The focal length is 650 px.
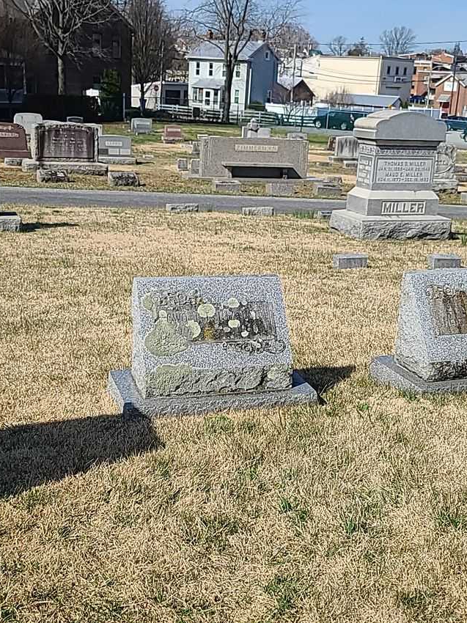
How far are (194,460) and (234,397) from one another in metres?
0.75

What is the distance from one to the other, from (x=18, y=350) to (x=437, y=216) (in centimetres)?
922

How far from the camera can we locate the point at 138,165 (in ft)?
76.9

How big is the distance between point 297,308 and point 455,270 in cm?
228

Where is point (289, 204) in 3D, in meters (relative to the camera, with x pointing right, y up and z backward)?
(1.45, 2.79, -16.76)

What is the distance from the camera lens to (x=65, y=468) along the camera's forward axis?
12.4 ft

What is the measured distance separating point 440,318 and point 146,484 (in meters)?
2.62

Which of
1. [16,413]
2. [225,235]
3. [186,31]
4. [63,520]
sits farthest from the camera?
[186,31]

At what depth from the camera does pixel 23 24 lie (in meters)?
40.1

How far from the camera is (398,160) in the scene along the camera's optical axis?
463 inches

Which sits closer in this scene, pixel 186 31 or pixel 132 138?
pixel 132 138

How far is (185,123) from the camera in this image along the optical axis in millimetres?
48870

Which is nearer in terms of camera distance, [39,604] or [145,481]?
[39,604]

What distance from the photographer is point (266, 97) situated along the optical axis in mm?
76257

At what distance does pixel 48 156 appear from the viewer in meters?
19.9

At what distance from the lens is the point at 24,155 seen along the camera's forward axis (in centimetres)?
2156

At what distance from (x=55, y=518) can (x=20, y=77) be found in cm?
4353

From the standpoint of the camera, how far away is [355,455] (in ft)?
13.5

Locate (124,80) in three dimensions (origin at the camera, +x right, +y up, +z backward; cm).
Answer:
(-838, 1786, -4945)

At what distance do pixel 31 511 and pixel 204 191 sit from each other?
50.8 ft

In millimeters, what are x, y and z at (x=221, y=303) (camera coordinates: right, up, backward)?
(-84, 56, -4625)

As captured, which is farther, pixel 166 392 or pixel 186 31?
pixel 186 31

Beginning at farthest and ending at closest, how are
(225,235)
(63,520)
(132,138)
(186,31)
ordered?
(186,31) > (132,138) > (225,235) > (63,520)
